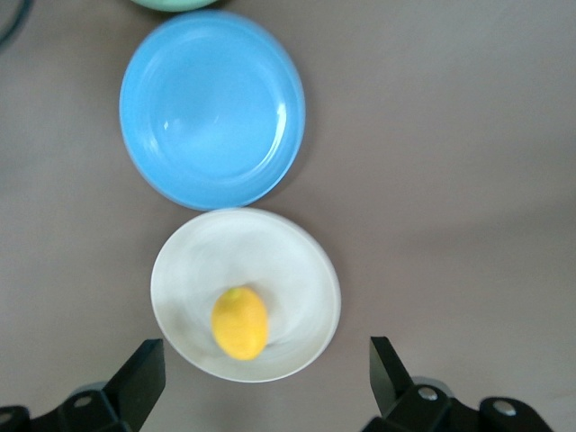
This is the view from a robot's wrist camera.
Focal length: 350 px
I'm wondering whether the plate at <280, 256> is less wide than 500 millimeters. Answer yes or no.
Yes.
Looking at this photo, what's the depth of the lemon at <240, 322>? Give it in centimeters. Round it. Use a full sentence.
The estimated depth of the lemon at <240, 322> from the camera is 39 centimeters.
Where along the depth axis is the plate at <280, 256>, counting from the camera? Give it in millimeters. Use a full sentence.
In camera coordinates, the plate at <280, 256> has a depth of 418 millimeters.
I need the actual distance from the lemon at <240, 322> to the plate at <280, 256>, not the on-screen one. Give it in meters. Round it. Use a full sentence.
As the crow flies, the lemon at <240, 322> to the plate at <280, 256> is 0.09 meters.
